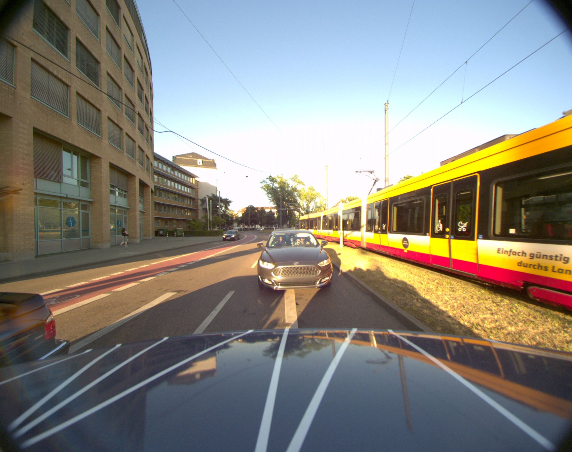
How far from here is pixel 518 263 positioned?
3.73 metres

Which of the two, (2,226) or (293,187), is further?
(293,187)

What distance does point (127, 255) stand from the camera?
42.9 ft

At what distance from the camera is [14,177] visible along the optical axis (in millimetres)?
9502

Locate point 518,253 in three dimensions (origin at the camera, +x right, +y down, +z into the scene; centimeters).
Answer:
(430, 46, 373)

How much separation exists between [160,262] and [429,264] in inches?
476

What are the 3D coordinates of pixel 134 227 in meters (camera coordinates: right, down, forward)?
(-15.31, -0.06, 20.19)

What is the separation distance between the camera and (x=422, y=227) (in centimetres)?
647

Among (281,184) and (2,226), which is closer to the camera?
(2,226)

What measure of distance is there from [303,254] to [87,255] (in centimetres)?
1437

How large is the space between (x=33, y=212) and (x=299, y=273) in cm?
1474

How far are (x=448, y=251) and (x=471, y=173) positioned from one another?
6.56ft

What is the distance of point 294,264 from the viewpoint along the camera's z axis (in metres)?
4.48

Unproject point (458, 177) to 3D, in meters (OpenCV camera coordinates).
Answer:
(4.35, -1.30, 5.11)

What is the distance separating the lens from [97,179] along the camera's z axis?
1478 centimetres

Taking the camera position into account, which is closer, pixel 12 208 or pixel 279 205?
pixel 12 208

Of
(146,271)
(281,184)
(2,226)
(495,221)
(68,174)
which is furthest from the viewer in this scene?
(281,184)

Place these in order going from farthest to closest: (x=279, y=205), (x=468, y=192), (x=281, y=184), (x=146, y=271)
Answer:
(x=279, y=205) > (x=281, y=184) > (x=146, y=271) > (x=468, y=192)

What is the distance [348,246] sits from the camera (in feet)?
45.8

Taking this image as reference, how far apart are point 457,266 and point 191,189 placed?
2482 inches

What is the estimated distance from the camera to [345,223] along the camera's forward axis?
14.7 meters

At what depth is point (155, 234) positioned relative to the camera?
35.3 metres

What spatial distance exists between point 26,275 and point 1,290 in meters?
1.88
